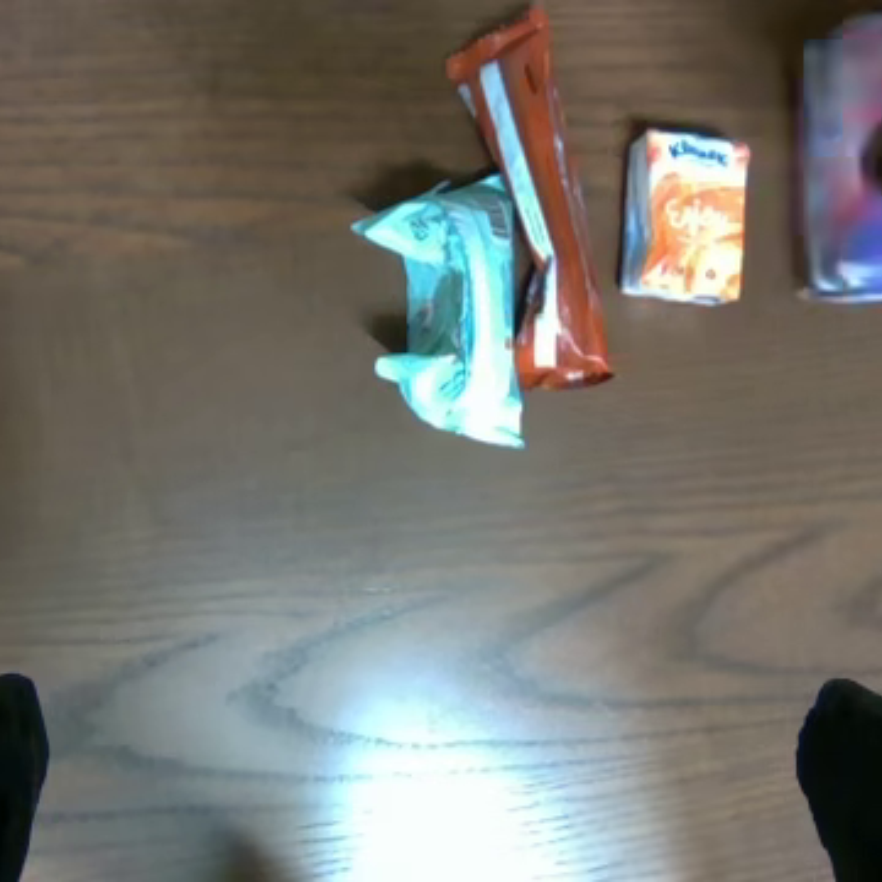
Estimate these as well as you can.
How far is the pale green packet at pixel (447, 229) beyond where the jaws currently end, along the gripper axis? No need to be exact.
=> 0.27m
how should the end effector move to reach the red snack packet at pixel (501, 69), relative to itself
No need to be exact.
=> Right by 0.04m, up by 0.07m, forward by 0.33m
